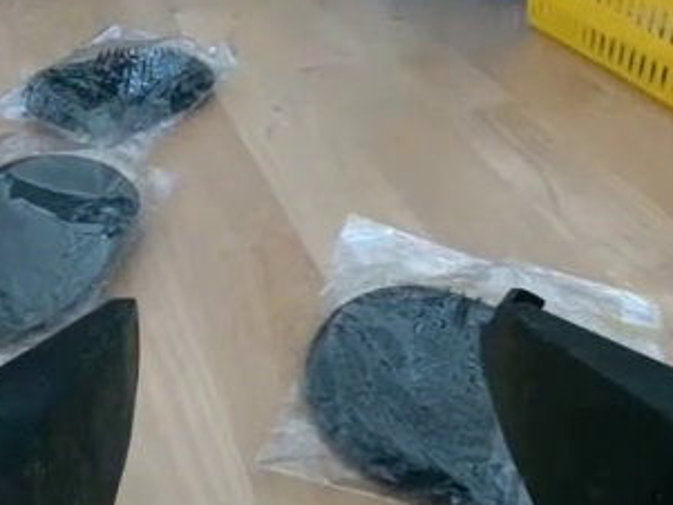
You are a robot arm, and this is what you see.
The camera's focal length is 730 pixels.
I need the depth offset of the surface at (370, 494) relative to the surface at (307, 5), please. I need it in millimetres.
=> around -266mm
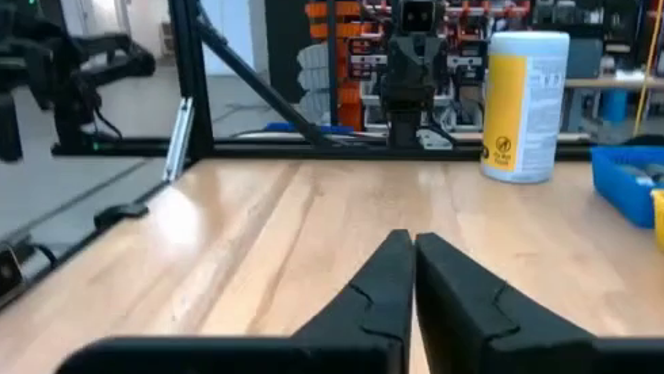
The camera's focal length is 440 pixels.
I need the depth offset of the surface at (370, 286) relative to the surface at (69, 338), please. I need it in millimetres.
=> around -298mm
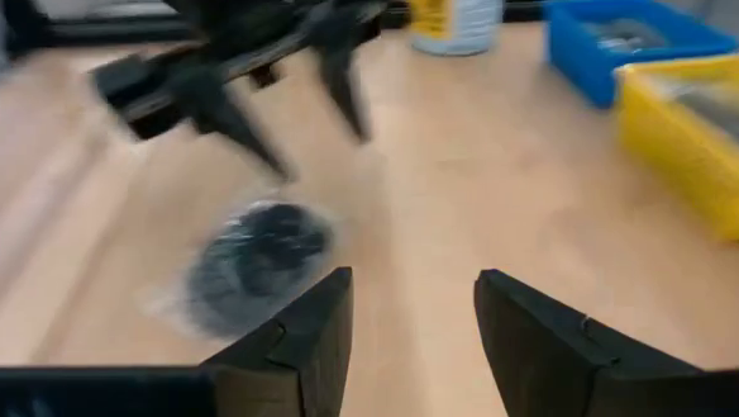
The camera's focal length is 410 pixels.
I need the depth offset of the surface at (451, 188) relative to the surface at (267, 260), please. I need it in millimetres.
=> around 48mm
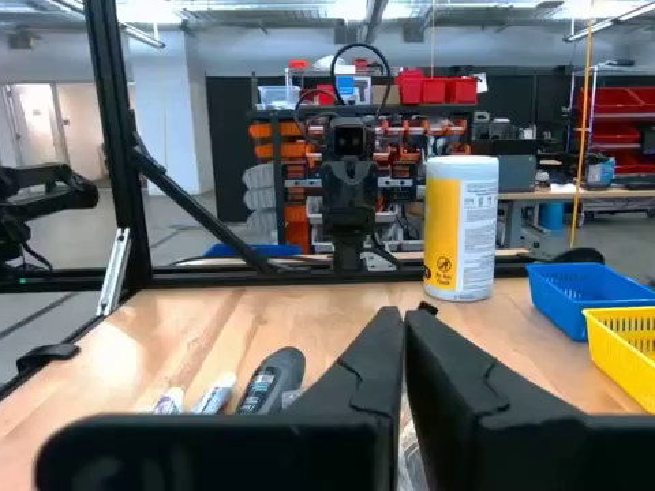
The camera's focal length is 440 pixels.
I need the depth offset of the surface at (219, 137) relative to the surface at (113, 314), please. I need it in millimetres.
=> around 3315mm
